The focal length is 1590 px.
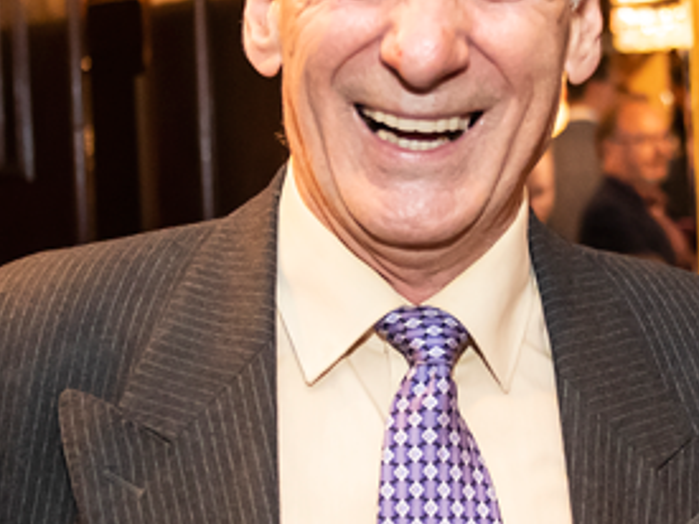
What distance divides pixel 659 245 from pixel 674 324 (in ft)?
8.20

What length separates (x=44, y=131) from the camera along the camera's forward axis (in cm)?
469

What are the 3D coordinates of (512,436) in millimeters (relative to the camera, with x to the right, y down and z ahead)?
(132, 141, 1274)

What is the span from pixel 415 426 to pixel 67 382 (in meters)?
0.27

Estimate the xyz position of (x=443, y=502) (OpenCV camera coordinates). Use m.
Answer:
(0.07, 0.18, 1.18)

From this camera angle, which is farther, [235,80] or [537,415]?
[235,80]

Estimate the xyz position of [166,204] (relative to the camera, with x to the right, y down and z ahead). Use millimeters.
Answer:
(-518, -161, 4542)

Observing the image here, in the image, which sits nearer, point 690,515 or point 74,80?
point 690,515

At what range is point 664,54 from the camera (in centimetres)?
380

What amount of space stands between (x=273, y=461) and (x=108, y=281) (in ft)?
0.69

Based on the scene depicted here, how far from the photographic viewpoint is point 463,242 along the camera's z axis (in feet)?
4.16

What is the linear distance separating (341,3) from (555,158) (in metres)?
2.78

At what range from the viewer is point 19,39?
471 cm

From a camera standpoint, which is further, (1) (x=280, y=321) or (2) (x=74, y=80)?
(2) (x=74, y=80)

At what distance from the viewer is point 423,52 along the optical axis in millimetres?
1154

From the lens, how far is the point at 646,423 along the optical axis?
1.26 metres

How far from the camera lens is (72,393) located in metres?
1.19

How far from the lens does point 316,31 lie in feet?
3.96

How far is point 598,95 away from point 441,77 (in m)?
2.75

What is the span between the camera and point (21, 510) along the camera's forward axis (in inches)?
46.6

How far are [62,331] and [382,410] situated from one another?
0.84ft
